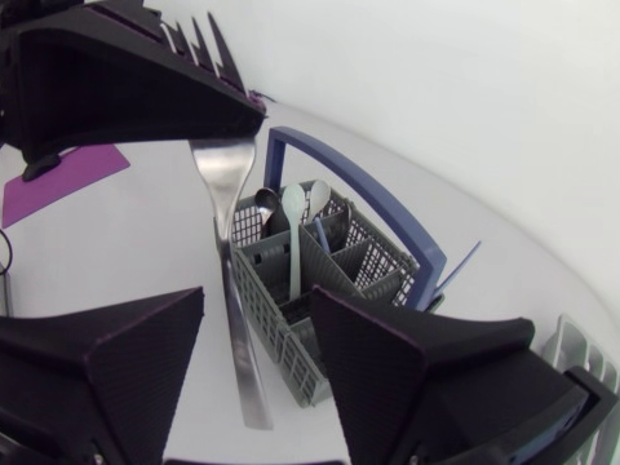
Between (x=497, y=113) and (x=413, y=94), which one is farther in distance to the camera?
(x=413, y=94)

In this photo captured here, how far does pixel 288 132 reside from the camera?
0.269 m

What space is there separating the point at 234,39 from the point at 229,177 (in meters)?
1.118

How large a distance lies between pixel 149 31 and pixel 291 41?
0.878 metres

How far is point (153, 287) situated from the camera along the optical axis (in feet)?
1.177

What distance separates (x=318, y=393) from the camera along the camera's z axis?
232mm

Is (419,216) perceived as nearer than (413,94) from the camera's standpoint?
Yes

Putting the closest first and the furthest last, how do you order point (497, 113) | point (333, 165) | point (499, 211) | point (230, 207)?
point (230, 207)
point (333, 165)
point (497, 113)
point (499, 211)

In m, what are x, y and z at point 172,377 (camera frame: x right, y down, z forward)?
(-0.044, 0.050, 0.082)

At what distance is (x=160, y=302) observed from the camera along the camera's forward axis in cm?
7.9

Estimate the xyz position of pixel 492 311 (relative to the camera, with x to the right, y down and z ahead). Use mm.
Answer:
(300, 129, 397)

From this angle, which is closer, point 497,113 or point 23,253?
point 23,253

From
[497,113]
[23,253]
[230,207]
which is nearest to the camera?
[230,207]

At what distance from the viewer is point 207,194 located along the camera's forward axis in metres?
0.522

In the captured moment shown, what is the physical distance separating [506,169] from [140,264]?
2.474 ft

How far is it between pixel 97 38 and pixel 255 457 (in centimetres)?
33.5

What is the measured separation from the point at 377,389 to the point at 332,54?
84.6 centimetres

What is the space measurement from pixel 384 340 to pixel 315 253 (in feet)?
0.765

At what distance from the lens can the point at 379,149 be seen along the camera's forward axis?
74.7cm

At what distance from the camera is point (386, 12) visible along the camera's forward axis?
0.550m

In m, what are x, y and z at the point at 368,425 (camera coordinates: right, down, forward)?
(0.019, 0.056, 0.071)

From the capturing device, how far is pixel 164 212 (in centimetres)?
47.2

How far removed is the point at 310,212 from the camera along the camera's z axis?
1.257ft
